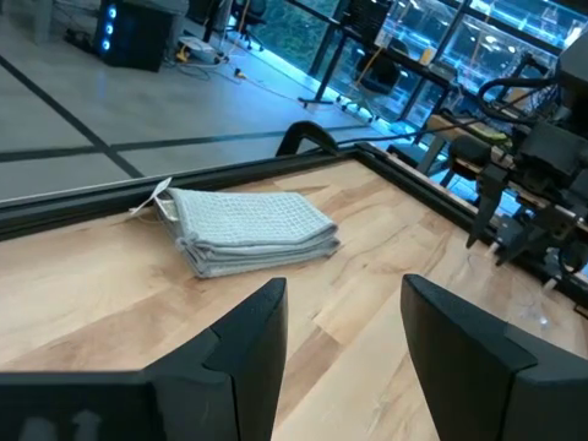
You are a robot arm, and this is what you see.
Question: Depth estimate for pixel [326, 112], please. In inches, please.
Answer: Maybe 185.3 inches.

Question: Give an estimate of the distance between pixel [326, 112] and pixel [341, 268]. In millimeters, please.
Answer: I get 4483 millimeters.

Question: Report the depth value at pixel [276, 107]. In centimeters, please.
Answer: The depth is 409.1 centimeters.

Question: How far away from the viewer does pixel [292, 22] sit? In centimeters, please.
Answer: Looks like 490.0 centimeters.

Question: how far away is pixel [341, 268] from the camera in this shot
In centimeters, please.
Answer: Somewhere near 44.1 centimeters.

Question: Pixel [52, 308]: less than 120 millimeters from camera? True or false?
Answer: false

